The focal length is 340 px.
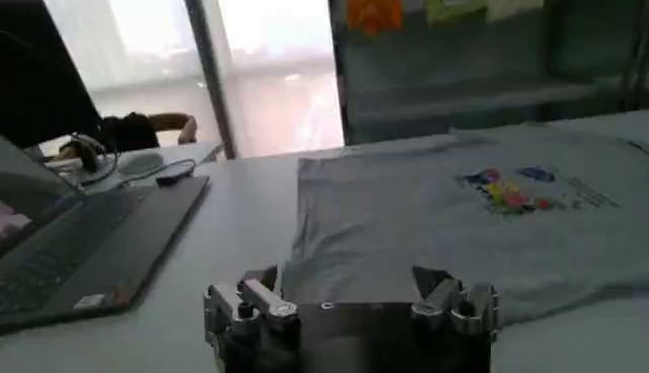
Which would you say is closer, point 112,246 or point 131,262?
point 131,262

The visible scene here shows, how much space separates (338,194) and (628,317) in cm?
36.5

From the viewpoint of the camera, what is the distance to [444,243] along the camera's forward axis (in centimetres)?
38.6

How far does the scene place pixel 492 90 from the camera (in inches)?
52.20

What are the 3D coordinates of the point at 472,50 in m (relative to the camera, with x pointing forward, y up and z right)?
(1.496, 0.632, 0.659)

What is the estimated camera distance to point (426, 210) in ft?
1.507

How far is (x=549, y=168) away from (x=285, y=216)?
415mm

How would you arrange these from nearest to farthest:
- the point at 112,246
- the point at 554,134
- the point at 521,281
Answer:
the point at 521,281 < the point at 112,246 < the point at 554,134

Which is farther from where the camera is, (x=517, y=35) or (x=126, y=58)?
(x=126, y=58)

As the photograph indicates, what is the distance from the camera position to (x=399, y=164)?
62.1 cm

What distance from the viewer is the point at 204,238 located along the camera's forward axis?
0.472 meters

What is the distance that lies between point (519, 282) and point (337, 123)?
161.4 cm

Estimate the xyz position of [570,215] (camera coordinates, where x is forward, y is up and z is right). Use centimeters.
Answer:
(40.1, -3.0, 29.6)

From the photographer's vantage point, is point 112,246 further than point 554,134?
No

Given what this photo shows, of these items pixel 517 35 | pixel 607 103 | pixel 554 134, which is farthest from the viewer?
pixel 517 35

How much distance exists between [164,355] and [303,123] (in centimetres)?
166.6

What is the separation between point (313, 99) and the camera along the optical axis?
5.956 ft

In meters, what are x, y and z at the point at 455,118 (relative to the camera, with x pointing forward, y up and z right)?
(1.581, 0.344, 0.617)

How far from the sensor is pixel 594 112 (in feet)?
4.182

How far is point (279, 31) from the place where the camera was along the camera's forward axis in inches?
66.31

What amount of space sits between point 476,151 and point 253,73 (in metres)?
1.453

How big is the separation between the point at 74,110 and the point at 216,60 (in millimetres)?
1001

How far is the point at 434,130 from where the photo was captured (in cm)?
162.0
